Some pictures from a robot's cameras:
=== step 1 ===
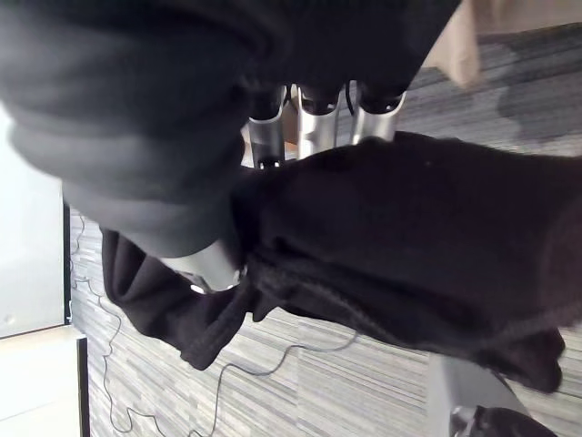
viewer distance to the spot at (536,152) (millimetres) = 446
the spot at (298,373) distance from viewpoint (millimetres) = 739
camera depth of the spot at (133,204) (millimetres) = 71
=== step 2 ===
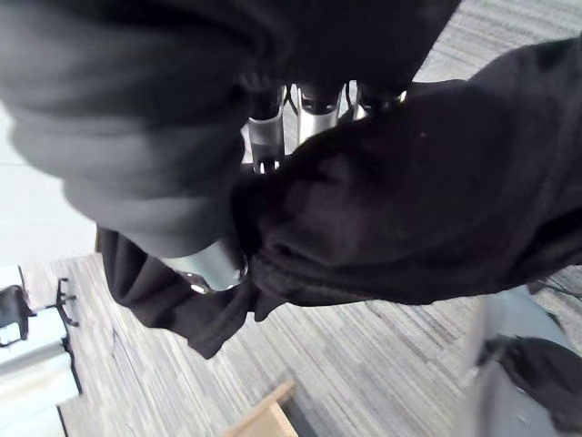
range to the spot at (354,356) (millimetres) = 730
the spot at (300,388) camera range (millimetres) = 835
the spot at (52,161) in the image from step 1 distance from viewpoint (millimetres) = 66
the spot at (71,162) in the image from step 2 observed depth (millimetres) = 66
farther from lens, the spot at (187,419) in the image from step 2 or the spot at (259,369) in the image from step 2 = spot at (187,419) in the image from step 2
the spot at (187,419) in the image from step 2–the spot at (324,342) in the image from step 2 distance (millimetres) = 939
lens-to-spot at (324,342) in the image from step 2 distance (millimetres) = 779
